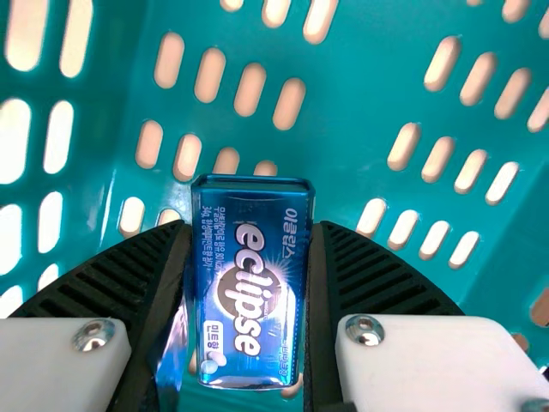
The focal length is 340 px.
lens-to-perforated basket wall @ <360, 129> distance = 15 centimeters
farther object (pixel <106, 218> | the upright-looking blue box @ <251, 283>) = pixel <106, 218>
pixel <277, 348> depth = 12 centimeters
pixel <21, 187> depth value = 11 centimeters
